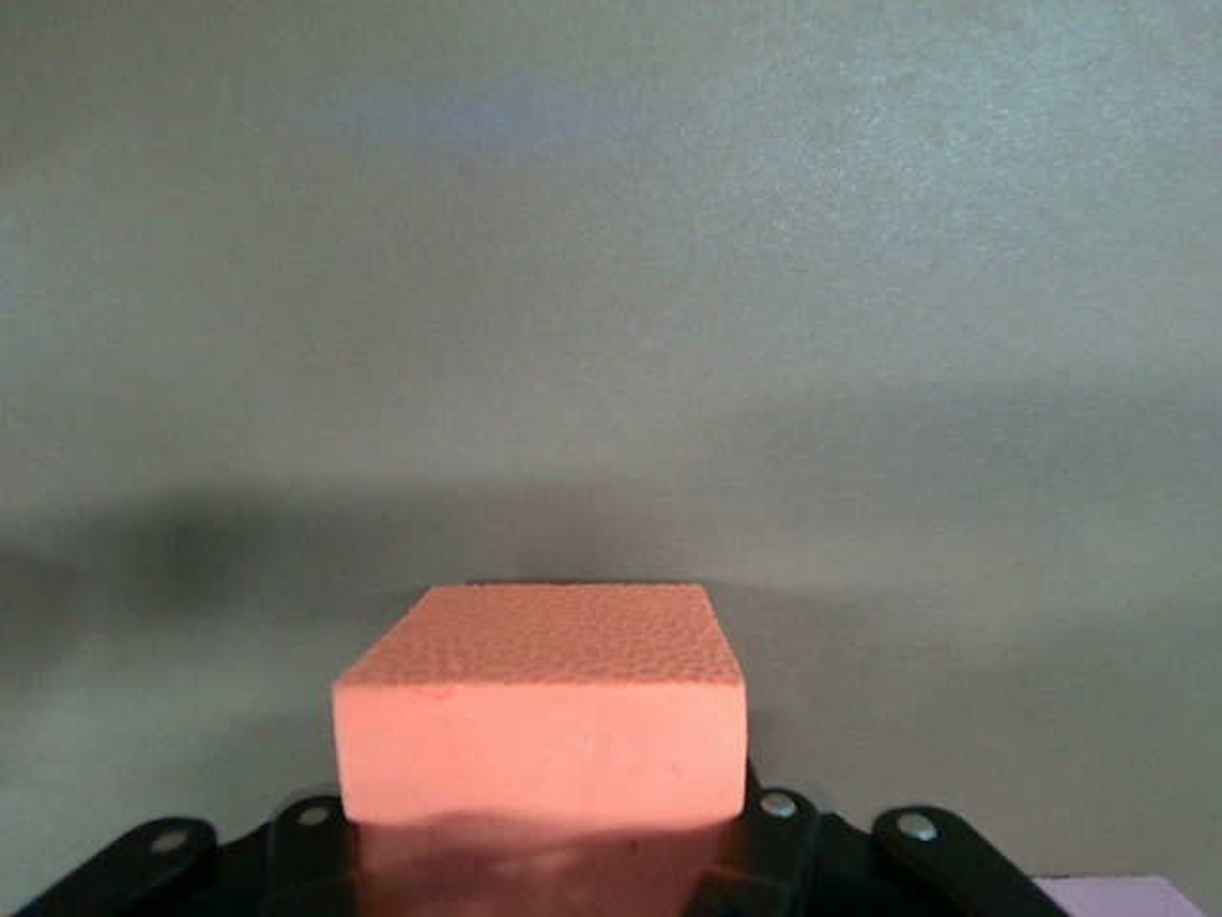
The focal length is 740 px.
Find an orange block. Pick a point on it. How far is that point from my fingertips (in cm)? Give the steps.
Where the fingertips would meet: pixel (566, 730), depth ~ 16.4 cm
Orange block: pixel (545, 723), depth ~ 10.7 cm
Forward = object depth - fingertip depth = 10.7 - 16.4 = -5.7 cm
Right of the fingertips ~ 0.1 cm
Down from the fingertips ~ -2.2 cm
Distance = sqrt(forward**2 + right**2 + down**2) = sqrt((-5.7)**2 + 0.1**2 + (-2.2)**2) = 6.1 cm
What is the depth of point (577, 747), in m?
0.108
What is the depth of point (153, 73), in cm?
15.8
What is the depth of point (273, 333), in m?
0.166
